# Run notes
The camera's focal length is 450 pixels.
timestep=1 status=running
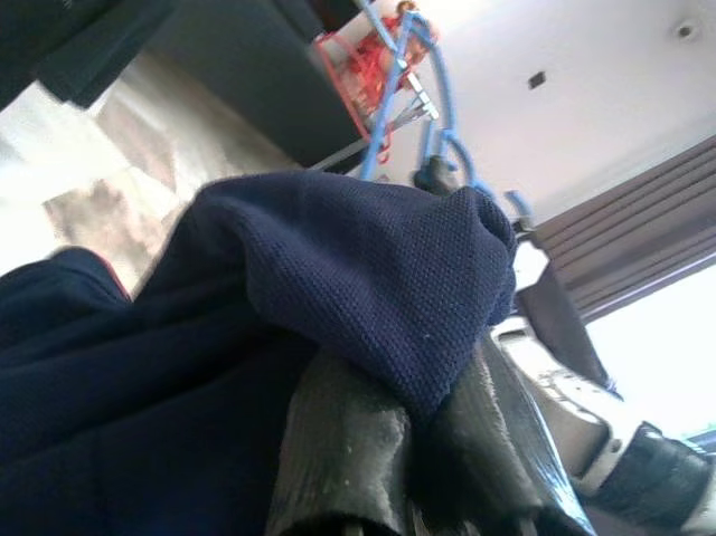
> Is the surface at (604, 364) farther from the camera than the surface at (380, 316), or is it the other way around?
the surface at (604, 364)
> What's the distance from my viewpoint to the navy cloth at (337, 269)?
71 mm
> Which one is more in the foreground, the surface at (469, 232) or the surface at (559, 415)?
the surface at (469, 232)
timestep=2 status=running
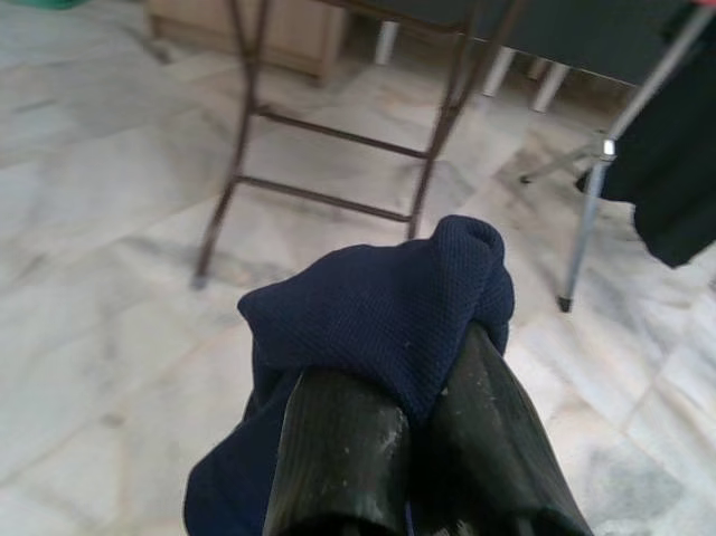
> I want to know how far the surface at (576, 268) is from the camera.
1002 mm
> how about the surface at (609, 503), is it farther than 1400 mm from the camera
nope
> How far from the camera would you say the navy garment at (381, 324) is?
65 mm
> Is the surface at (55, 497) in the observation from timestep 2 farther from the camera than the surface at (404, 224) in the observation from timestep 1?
yep
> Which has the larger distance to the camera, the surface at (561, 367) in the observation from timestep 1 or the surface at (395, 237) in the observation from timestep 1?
the surface at (561, 367) in the observation from timestep 1
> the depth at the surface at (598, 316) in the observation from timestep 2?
1042 mm
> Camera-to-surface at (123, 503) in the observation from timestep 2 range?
627 mm
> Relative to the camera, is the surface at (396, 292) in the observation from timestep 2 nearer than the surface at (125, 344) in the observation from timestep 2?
yep
